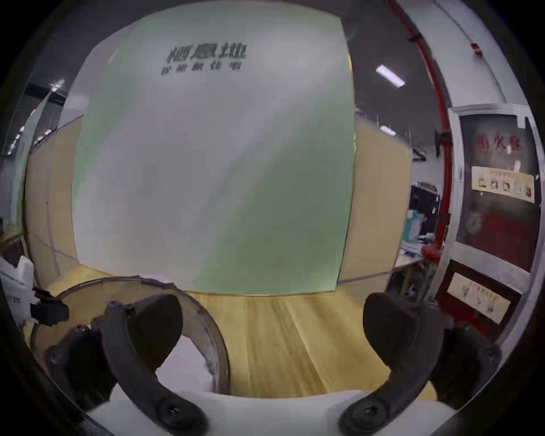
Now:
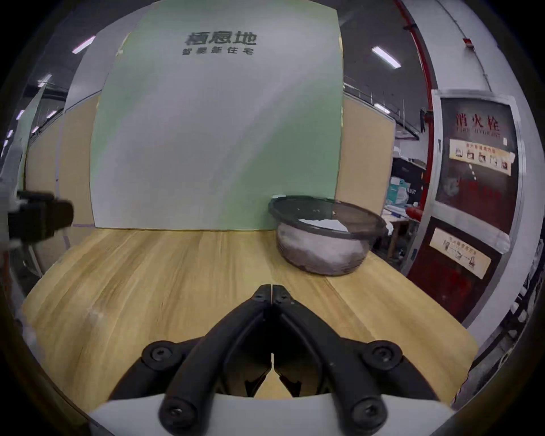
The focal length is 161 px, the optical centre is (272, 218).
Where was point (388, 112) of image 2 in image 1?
[394, 134]
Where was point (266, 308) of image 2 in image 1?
on the gripper
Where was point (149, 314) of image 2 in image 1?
out of view
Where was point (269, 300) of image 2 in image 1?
on the gripper
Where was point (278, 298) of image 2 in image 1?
on the gripper
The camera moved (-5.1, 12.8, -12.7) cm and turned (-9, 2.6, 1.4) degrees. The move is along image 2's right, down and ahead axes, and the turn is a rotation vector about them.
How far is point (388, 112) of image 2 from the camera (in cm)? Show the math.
Match in image 1: (394, 134)
Lens distortion: too large to triangulate
Depth by eye ≈ 427.2 cm
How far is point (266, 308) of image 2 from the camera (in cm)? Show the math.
Match in image 1: it moves with the camera, so can't triangulate
Depth by eye ≈ 8.1 cm
